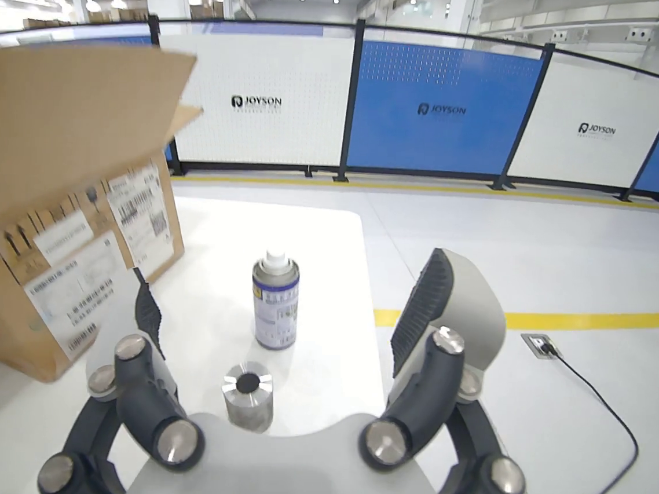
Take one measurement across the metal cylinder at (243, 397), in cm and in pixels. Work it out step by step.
Physical size ~ 3.4 cm
Endpoints: (224, 398), (273, 396)
Apparent size = sqrt((273 - 224)**2 + (398 - 396)**2) = 49 px
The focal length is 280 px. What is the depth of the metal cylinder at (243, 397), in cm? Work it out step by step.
Depth = focal length * physical size / apparent size = 280 * 3.4 / 49 = 19.4 cm
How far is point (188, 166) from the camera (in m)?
2.50
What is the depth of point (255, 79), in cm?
210.4
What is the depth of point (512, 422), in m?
0.81
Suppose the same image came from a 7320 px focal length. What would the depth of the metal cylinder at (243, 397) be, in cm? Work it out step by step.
Depth = focal length * physical size / apparent size = 7320 * 3.4 / 49 = 507.9 cm
